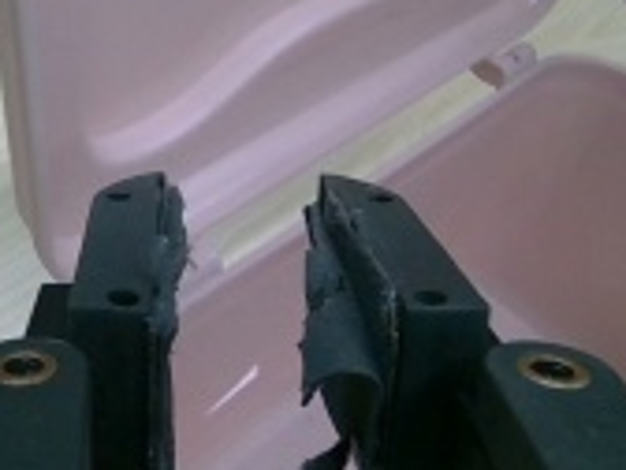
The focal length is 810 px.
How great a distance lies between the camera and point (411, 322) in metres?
0.08

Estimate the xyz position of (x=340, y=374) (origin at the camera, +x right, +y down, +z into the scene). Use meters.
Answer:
(0.002, 0.014, 0.085)

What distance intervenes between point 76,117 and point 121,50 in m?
0.02

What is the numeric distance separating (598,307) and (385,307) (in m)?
0.29

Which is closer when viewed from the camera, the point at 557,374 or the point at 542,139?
the point at 557,374

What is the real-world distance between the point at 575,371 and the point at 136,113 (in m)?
0.13

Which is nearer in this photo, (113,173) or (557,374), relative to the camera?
(557,374)

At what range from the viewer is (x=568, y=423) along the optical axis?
0.07 metres

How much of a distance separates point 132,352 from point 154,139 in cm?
12.0

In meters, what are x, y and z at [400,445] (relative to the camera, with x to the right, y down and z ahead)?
(0.008, 0.021, 0.084)

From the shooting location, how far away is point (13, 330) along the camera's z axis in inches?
12.47

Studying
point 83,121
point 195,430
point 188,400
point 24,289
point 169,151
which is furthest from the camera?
point 24,289

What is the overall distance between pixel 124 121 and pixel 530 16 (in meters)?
0.17

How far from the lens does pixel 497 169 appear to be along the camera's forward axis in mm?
314

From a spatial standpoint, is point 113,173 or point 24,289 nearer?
point 113,173

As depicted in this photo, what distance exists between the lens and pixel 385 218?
0.10 m

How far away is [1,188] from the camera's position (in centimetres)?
36.1

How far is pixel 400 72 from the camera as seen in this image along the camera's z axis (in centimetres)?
25.7

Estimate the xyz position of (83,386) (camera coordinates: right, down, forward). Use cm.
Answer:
(-1.9, 1.3, 6.7)

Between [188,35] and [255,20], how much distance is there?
0.02 metres

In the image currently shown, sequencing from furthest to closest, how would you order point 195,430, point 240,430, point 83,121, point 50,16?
point 240,430, point 195,430, point 83,121, point 50,16

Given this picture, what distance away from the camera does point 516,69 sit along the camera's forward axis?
285 millimetres

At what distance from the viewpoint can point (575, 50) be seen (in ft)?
1.75
